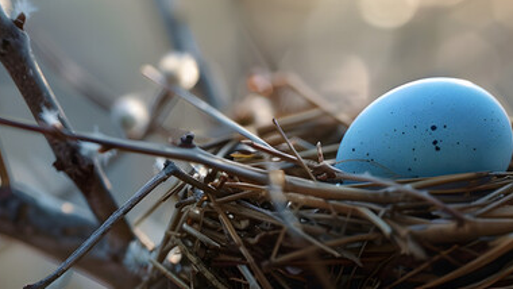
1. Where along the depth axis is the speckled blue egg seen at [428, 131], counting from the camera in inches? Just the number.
6.0
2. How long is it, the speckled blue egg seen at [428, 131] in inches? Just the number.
1.1
